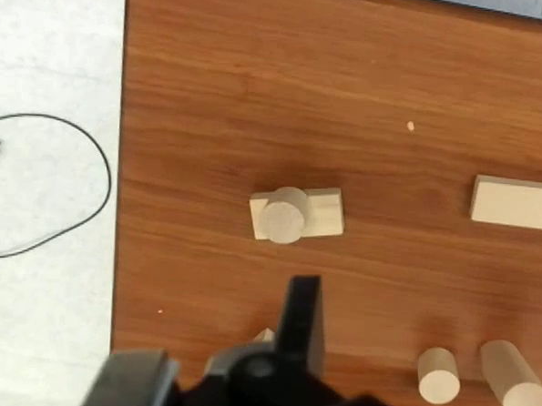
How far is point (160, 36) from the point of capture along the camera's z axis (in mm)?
445

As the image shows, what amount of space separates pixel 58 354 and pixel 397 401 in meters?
1.113

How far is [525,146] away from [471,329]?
0.140m

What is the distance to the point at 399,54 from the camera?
41.5 cm

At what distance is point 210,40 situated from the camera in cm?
44.0

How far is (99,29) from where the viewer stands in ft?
3.973

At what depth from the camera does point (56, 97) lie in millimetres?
1268

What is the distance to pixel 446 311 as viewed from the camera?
46.5cm

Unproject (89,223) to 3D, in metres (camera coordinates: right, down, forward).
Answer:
(-0.333, 0.040, 1.342)

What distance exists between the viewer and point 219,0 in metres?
0.430

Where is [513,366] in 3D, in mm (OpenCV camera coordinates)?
(159, 109, 420)

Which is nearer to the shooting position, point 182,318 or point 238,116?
point 238,116

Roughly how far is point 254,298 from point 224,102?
0.141 m

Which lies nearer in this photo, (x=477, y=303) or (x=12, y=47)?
(x=477, y=303)

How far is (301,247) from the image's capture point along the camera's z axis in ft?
1.548

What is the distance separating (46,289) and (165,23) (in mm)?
1077

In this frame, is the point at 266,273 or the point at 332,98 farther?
the point at 266,273

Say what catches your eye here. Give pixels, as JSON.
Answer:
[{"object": "square block", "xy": [265, 336]}]
